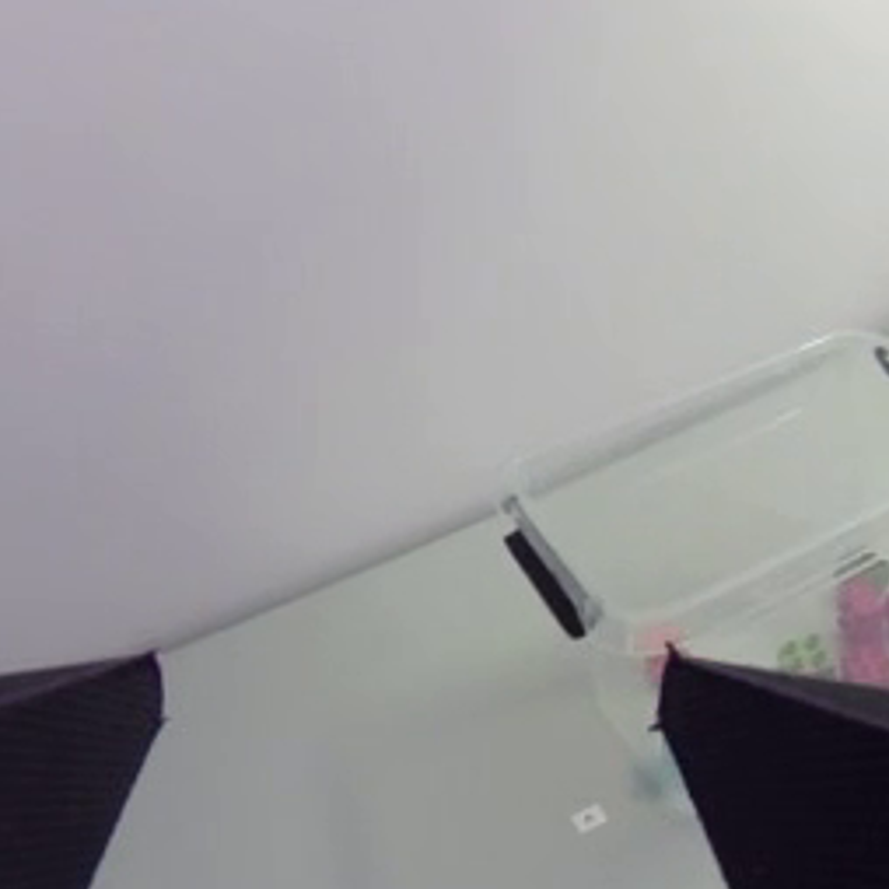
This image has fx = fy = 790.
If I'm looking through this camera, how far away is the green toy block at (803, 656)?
34.5 cm
